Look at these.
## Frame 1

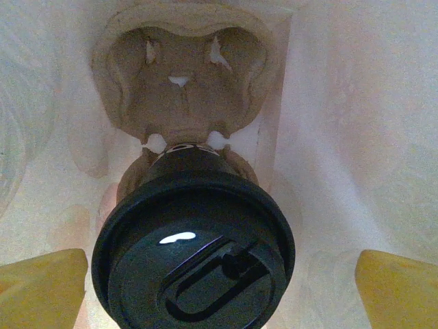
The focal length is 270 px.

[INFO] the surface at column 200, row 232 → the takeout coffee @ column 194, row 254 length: 0.3in
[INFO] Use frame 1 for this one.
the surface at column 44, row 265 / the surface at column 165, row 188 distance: 1.6in
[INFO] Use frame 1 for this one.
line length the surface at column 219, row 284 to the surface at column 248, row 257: 0.5in
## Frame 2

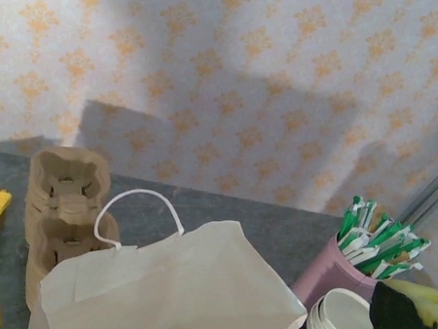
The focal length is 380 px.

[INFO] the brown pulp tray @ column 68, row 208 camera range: 18.7in
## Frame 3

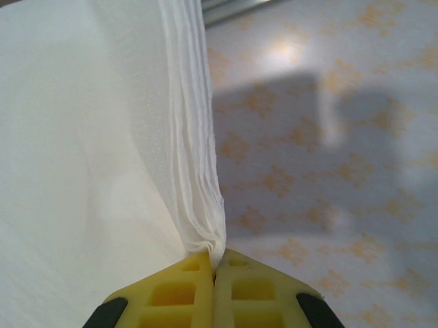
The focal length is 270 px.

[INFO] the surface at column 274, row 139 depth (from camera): 17.8in
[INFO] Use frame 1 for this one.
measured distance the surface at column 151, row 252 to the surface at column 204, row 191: 1.0in
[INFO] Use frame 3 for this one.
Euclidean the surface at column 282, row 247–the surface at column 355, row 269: 5.1in
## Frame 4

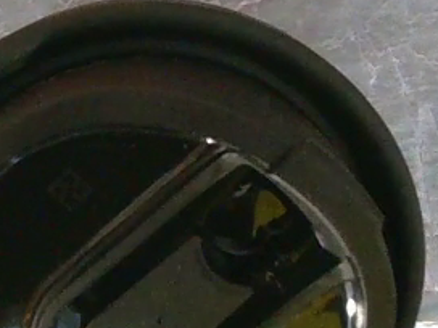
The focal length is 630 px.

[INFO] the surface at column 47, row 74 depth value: 3.2in
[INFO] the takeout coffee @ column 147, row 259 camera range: 3.3in
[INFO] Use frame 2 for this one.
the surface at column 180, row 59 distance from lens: 26.1in
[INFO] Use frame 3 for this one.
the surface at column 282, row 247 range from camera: 19.9in
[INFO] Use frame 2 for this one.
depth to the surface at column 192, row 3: 23.9in
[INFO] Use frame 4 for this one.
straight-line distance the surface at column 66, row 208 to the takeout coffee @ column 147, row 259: 0.5in
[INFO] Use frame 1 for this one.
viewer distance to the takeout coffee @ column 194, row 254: 3.1in
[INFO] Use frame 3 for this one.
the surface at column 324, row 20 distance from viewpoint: 15.0in
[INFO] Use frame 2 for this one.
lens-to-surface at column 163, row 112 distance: 28.4in
